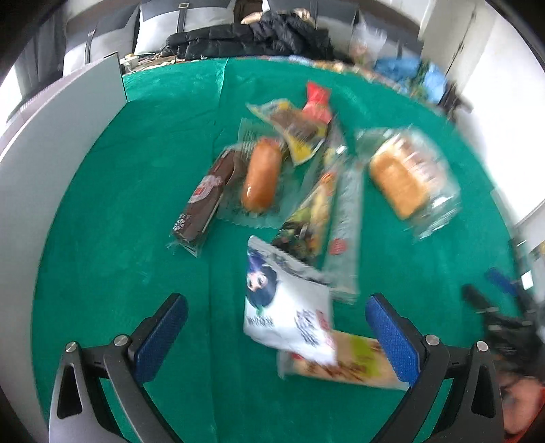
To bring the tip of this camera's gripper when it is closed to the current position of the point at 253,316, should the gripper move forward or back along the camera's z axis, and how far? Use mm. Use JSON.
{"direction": "back", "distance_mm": 27}

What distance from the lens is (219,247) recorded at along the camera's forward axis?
146 mm

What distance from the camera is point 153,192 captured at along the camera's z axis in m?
0.160

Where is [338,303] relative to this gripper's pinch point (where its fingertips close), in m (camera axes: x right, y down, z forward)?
(0.045, 0.014, 0.008)

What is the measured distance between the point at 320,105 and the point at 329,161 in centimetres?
11.4

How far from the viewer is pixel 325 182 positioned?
0.546ft

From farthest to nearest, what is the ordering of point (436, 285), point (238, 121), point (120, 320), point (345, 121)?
point (345, 121)
point (238, 121)
point (436, 285)
point (120, 320)

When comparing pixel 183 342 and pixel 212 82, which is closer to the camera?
pixel 183 342

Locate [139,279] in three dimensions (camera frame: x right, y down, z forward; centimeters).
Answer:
(-9.7, 3.2, 12.5)

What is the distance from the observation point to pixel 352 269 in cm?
14.7

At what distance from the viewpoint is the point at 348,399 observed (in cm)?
10.5

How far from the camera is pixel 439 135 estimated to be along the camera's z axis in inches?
14.00

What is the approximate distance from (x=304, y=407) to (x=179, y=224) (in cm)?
15.0

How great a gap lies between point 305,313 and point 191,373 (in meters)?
0.085

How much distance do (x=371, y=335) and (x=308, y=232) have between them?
90 mm

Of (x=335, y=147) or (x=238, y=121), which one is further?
(x=238, y=121)

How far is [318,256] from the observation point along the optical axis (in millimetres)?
145

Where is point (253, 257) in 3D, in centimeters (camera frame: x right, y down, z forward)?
(-1.1, 1.2, 10.4)

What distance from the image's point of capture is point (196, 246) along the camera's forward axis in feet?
0.445

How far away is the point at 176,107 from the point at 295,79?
0.235 metres

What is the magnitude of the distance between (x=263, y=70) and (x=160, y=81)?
207 millimetres

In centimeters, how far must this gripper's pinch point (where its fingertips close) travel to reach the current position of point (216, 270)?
4.2

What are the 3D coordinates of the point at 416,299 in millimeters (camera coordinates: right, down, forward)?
(125, 57, 149)

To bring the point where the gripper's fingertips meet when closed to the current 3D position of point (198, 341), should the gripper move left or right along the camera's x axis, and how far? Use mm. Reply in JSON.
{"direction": "left", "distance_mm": 48}

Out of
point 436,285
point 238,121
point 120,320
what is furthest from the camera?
point 238,121

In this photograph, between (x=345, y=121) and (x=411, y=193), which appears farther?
(x=345, y=121)

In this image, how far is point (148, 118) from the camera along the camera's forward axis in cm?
21.4
